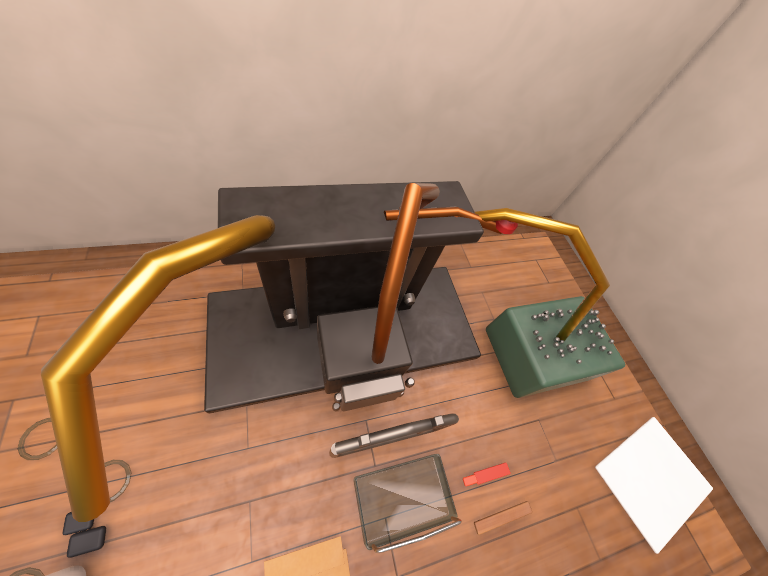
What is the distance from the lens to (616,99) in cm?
176.5

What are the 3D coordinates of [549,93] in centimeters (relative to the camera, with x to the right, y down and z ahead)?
(86.2, -101.3, 162.9)

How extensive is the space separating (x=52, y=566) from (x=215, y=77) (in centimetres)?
148.9

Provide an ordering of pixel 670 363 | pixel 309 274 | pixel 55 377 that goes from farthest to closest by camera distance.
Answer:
pixel 670 363 → pixel 309 274 → pixel 55 377

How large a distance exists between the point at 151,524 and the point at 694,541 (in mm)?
1344

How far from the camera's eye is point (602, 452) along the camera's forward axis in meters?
0.912

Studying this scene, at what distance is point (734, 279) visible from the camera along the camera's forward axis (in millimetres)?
1592

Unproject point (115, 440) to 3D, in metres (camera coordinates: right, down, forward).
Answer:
(-0.622, 0.354, 0.725)

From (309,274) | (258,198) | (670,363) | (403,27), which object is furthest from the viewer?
(670,363)

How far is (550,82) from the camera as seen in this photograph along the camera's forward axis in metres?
1.576

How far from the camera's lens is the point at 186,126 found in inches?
52.96

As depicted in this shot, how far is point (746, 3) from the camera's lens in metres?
1.441

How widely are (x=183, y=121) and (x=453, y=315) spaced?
4.503 feet

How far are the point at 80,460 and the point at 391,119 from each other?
1.615m

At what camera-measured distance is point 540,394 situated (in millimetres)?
970

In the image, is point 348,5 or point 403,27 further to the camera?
point 403,27

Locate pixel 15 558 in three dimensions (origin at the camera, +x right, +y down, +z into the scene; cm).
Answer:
(-71.3, 52.3, 60.5)

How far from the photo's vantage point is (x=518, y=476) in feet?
2.753

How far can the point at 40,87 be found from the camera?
1.116 meters

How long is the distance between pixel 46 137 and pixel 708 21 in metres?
2.993

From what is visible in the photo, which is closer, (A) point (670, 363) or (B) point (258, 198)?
(B) point (258, 198)

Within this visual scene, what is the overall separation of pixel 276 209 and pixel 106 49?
3.640ft

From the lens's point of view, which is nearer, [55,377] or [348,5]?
[55,377]
